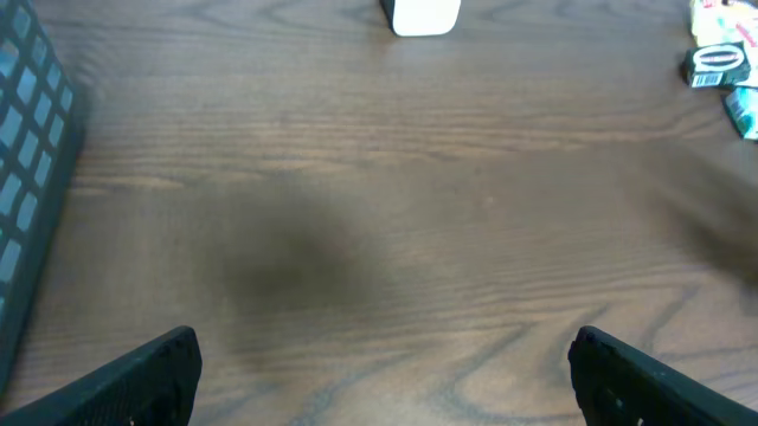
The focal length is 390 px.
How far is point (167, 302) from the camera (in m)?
0.301
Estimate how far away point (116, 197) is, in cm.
33.5
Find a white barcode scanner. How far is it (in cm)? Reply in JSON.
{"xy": [419, 18], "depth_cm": 47.9}
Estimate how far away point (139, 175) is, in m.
0.348
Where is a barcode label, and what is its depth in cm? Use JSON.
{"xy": [704, 81], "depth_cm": 53.9}
